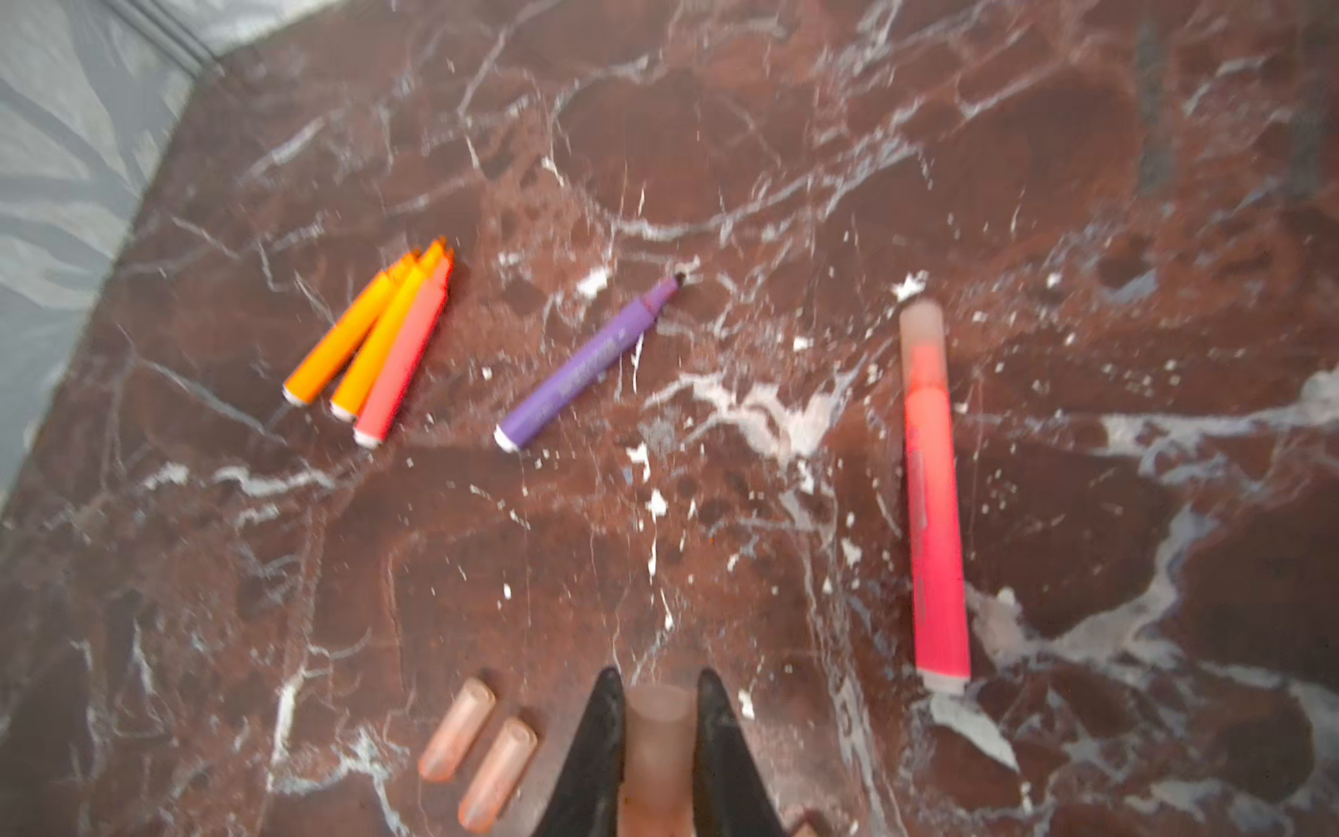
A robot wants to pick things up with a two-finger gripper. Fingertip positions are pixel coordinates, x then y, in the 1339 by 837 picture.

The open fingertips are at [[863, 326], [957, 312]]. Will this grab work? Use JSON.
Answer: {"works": false, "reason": "off_balance"}

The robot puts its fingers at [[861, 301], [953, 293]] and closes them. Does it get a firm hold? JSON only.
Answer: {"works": false, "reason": "slips"}

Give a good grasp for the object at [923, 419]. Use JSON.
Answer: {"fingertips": [[874, 481], [985, 485]]}

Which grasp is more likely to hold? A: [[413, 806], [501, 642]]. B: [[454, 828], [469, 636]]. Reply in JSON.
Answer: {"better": "A", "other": "slips"}

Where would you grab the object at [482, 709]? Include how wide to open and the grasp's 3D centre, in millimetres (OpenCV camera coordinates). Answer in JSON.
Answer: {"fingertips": [[431, 789], [496, 670]], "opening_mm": 53, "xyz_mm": [-84, 128, 210]}

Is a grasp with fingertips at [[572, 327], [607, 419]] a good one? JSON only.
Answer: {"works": true}

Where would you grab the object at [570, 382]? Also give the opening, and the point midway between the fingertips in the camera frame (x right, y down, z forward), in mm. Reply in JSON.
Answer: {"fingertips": [[579, 341], [615, 389]], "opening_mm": 36, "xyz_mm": [-29, -28, 244]}

